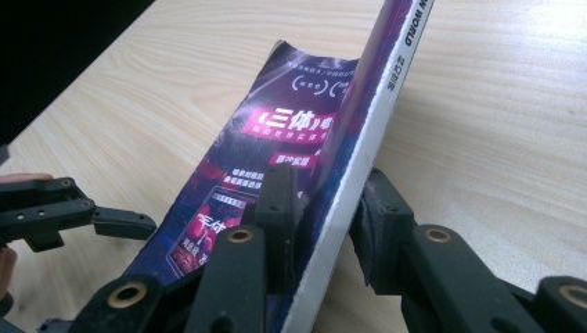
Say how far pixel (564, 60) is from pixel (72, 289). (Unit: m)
0.363 m
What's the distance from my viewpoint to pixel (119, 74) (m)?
0.394 m
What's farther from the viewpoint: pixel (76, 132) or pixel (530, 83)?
pixel (76, 132)
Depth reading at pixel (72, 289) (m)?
0.231 m
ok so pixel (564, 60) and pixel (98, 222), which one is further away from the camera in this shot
pixel (98, 222)
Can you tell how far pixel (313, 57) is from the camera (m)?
0.238 m
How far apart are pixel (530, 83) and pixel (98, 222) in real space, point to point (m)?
0.276 m
